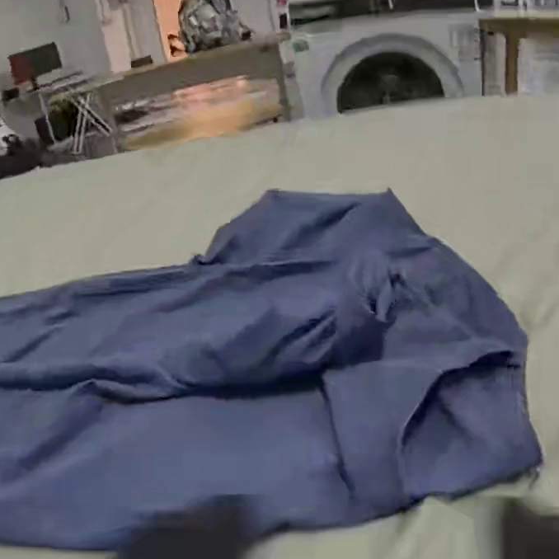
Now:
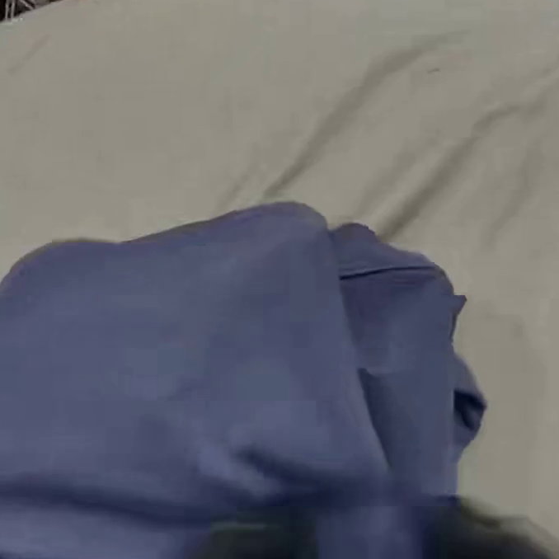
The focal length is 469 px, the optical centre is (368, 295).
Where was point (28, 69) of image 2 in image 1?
[109, 257]
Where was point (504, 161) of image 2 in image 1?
out of view
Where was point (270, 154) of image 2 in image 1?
[440, 494]
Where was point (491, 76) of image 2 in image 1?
out of view
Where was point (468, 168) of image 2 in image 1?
out of view
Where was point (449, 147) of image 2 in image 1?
out of view
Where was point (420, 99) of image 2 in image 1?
out of view
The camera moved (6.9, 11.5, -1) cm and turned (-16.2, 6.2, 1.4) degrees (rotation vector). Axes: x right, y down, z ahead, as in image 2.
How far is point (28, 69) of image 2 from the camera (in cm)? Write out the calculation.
Match in image 1: (109, 257)
Lens distortion: too large to triangulate
Estimated depth ≈ 44.2 cm
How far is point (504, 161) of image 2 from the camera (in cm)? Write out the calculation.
Match in image 1: out of view, so can't triangulate
Estimated depth ≈ 23.7 cm
